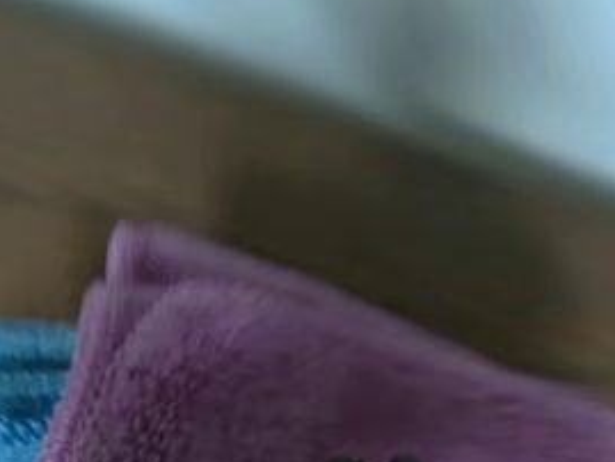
Compute the depth of point 309,268 in camera coordinates. -> 27.4 cm
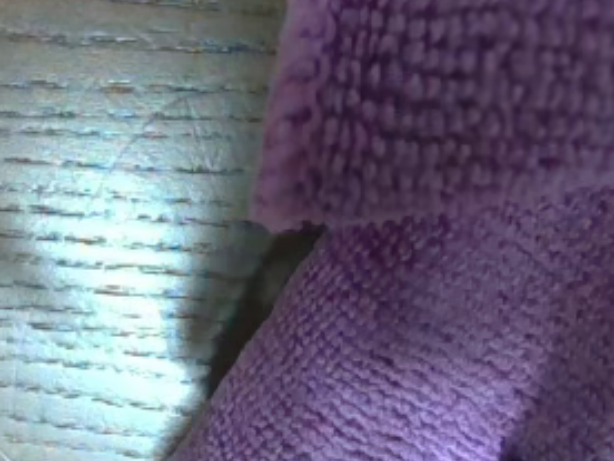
Compute the depth of point 54,154 in camera coordinates. -> 9.8 cm
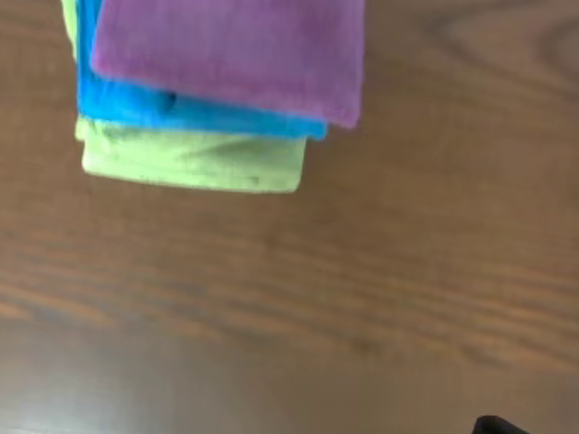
Compute the depth of point 511,388 in camera coordinates. -> 40.9 cm
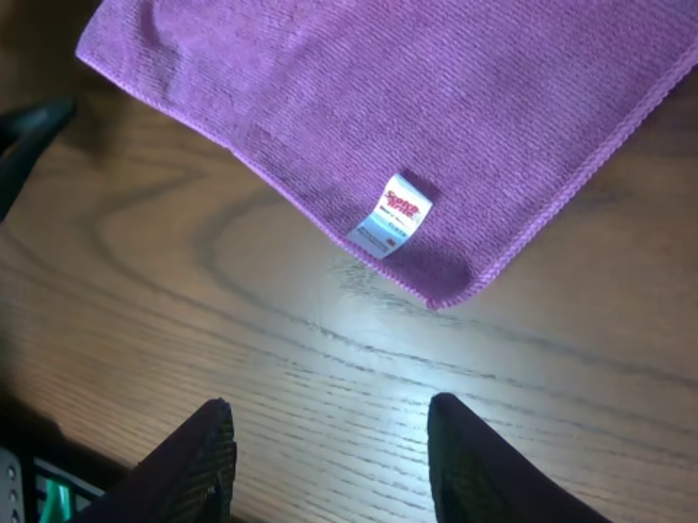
Compute the depth of point 394,63 in camera coordinates. -> 20.0 cm
